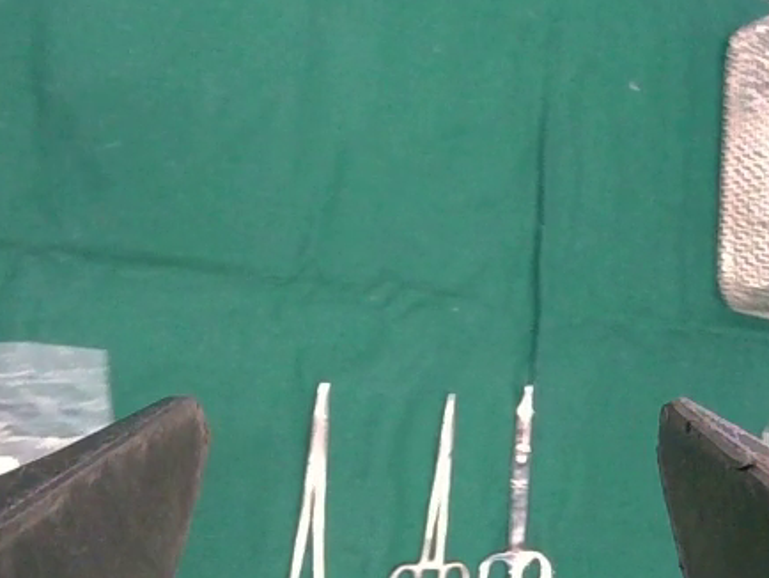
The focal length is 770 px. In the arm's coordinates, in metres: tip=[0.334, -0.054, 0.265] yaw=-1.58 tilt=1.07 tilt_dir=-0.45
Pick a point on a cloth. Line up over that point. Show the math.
Cloth: pixel (279, 142)
Where the gripper would land: (112, 373)
Gap right in the picture ≈ 0.079 m
Gap up in the picture ≈ 0.120 m
Picture right, in the arm's axes = (cos(yaw), sin(yaw)) = (cos(-1.58), sin(-1.58)) = (-0.009, -1.000)
Picture up, in the arm's axes = (-sin(yaw), cos(yaw)) = (1.000, -0.009)
Move = gap right × picture right + gap up × picture up = 0.079 × (-0.009, -1.000) + 0.120 × (1.000, -0.009) = (0.119, -0.080) m
Goal = tip + move = (0.334, -0.054) + (0.119, -0.080) = (0.453, -0.134) m
Length of the move = √(0.119² + (-0.080)²) = 0.143 m
Lined up before the move (within 0.02 m)? 0.143 ≥ 0.02, so no
